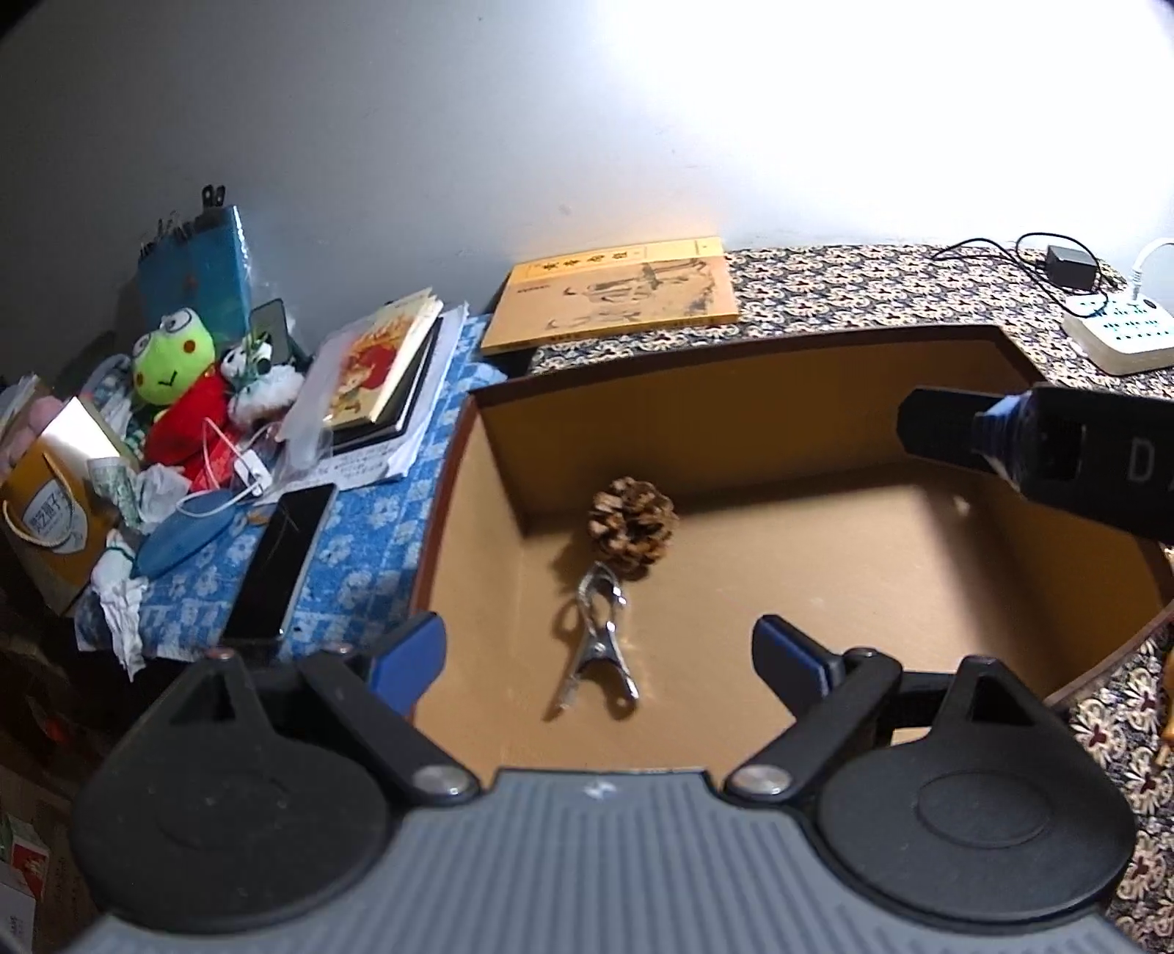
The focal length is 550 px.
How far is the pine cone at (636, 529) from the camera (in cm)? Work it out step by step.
Actual size: about 5.2 cm
Endpoints: (595, 494), (663, 552)
Size in the image = sqrt((663 - 595)^2 + (552 - 494)^2) = 89 px
Depth = focal length * actual size / size in the image = 550 * 5.2 / 89 = 32.1 cm
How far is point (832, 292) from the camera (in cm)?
48.8
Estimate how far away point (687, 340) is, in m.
0.467
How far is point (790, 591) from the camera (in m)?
0.287
